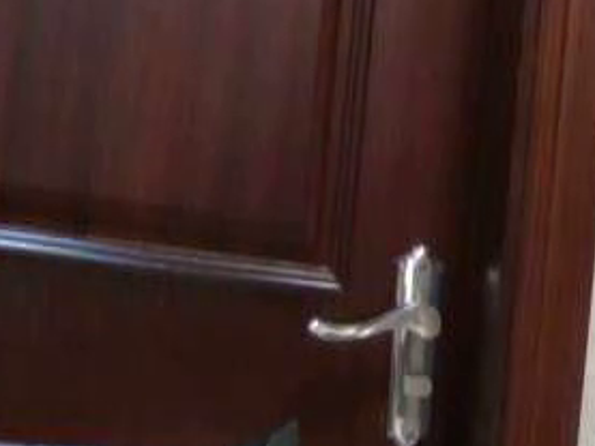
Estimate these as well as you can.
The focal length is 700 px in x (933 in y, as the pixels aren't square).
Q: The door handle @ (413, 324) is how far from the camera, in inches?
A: Roughly 24.0 in.
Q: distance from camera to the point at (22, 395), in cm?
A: Roughly 63.1 cm.
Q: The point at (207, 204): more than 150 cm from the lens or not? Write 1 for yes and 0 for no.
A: 0
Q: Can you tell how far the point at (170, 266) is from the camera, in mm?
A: Roughly 633 mm.
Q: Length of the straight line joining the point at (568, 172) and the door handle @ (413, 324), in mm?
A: Roughly 168 mm.
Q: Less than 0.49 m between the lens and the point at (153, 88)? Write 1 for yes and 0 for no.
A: 0
